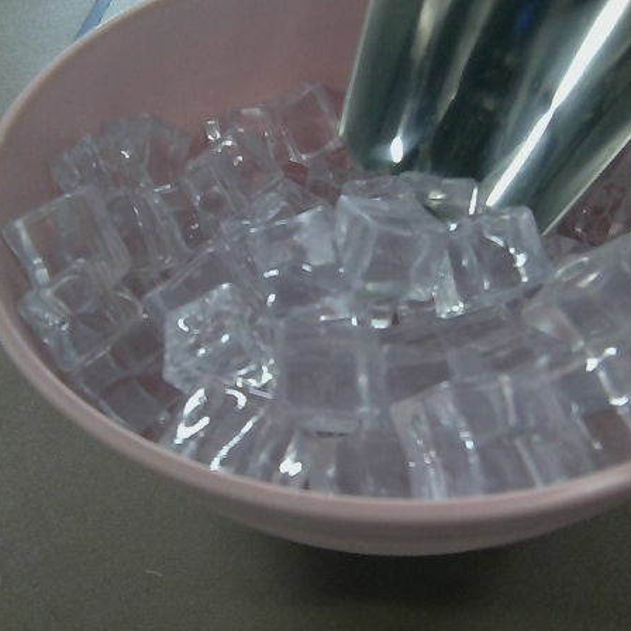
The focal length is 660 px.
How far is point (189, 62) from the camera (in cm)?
22.4
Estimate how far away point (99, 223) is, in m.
0.17
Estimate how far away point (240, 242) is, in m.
0.18
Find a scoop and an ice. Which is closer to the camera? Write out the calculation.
Scoop: at (510, 73), depth ≈ 19.5 cm
Ice: at (390, 242), depth ≈ 17.3 cm
Depths: 17.3 < 19.5
Answer: ice
